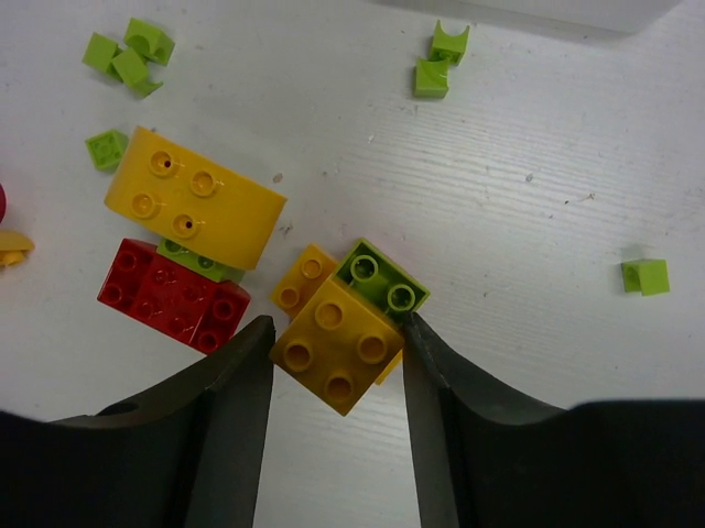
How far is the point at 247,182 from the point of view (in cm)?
15.3

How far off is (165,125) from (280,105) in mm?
61

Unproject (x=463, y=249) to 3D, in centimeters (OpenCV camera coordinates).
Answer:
(5.6, -0.9, 22.6)

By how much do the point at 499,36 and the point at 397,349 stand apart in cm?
17.5

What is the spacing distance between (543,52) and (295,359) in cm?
19.6

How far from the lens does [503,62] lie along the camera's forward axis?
8.60 inches

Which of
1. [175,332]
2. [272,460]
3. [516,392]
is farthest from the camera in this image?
[272,460]

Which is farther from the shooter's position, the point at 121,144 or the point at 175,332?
the point at 121,144

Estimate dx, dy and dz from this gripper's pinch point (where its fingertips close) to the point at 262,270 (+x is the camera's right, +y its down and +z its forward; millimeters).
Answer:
(-43, -18, 80)

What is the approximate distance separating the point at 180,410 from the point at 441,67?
198 mm

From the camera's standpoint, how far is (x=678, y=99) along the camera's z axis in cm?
21.7

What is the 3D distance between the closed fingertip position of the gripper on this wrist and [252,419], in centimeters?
4.8

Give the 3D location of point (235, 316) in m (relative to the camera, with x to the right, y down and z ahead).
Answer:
(-0.053, 0.022, 0.195)

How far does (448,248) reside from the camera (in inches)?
8.89

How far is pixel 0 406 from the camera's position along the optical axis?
239 mm

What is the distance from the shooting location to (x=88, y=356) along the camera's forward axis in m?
0.236

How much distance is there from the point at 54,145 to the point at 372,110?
0.557 feet

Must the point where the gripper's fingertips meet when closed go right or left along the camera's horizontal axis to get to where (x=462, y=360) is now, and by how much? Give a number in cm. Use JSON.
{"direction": "right", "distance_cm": 3.0}

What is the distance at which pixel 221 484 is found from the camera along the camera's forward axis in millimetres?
85

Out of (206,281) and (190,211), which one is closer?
(190,211)

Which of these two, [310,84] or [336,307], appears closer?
[336,307]

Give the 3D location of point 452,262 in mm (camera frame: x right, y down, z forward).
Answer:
(51, -2, 226)

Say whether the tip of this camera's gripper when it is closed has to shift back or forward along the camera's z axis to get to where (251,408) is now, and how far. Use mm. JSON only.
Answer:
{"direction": "back", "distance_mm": 39}

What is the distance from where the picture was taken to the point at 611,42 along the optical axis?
0.216m

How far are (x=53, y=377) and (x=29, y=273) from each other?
0.059 meters

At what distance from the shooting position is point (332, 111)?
223 millimetres

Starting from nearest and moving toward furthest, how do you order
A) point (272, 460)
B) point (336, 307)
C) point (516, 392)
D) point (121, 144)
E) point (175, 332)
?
point (516, 392)
point (336, 307)
point (175, 332)
point (121, 144)
point (272, 460)
